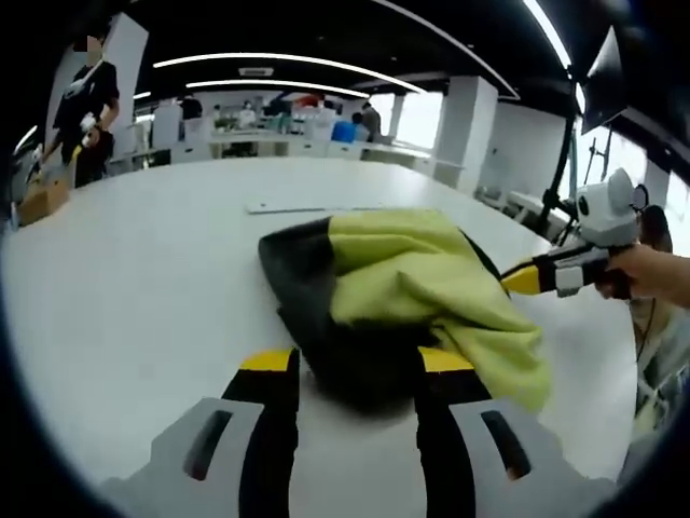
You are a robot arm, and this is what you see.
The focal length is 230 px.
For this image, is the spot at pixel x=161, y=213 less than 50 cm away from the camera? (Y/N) Y.
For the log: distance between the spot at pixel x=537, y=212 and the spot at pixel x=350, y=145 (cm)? It comes to 194.5 cm.
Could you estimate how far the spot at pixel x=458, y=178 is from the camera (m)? About 3.375 m.
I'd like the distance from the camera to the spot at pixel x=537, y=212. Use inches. Its depth is about 59.3 in.
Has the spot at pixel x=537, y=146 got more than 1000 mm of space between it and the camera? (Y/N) Y.
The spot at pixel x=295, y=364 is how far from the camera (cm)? 10.0 cm.
